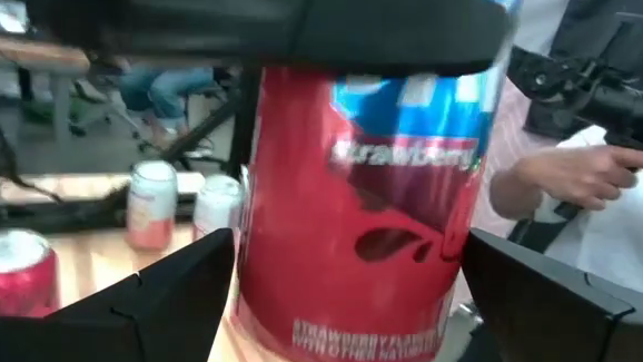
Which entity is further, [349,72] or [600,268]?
[600,268]

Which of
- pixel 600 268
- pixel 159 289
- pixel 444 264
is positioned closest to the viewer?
pixel 159 289

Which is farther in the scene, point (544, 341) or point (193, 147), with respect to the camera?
point (193, 147)

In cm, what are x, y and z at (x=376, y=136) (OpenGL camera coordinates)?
(1.2, 1.0, -8.0)

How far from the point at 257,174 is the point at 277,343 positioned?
0.141 ft

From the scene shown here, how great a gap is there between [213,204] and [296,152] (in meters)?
0.48

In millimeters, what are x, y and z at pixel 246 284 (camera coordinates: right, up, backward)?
(-20, -27, -95)

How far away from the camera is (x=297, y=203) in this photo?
0.278 ft

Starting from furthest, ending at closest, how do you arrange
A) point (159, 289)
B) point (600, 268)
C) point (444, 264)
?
1. point (600, 268)
2. point (444, 264)
3. point (159, 289)

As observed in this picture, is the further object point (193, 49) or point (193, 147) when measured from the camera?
point (193, 147)

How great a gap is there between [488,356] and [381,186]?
0.67 m

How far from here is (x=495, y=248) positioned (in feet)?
0.29

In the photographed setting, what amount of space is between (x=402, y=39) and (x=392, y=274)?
0.05 metres

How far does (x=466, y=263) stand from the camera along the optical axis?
0.10m

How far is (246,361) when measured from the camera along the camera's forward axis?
0.42m

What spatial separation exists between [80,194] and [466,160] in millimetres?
683

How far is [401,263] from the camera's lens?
0.276 ft

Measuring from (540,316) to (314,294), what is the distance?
0.05 meters

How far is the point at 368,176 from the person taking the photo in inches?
3.22

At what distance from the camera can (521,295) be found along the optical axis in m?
0.08

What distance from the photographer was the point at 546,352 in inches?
2.88

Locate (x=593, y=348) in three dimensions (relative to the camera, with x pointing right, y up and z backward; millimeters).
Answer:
(47, -29, -62)

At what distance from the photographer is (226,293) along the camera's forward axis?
98 mm
